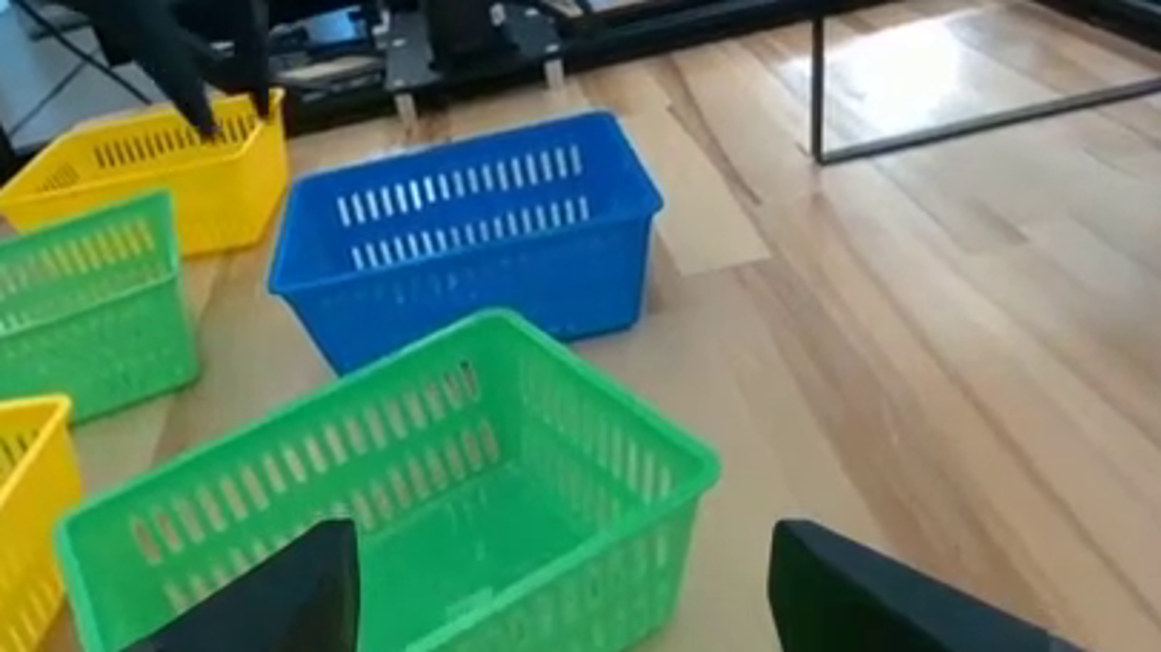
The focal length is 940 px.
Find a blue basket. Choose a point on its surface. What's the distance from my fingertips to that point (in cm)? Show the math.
Where the fingertips would meet: pixel (580, 554), depth ≈ 10.9 cm
Blue basket: pixel (550, 187), depth ≈ 43.1 cm
Forward = object depth − fingertip depth = 43.1 − 10.9 = 32.2 cm
Right of the fingertips ≈ 1.7 cm
Down from the fingertips ≈ -11.5 cm
Distance = √(forward² + right² + down²) = √(32.2² + 1.7² + (-11.5)²) = 34.2 cm
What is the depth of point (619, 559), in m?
0.224
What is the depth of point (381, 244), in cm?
43.6
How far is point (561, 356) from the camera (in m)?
0.275
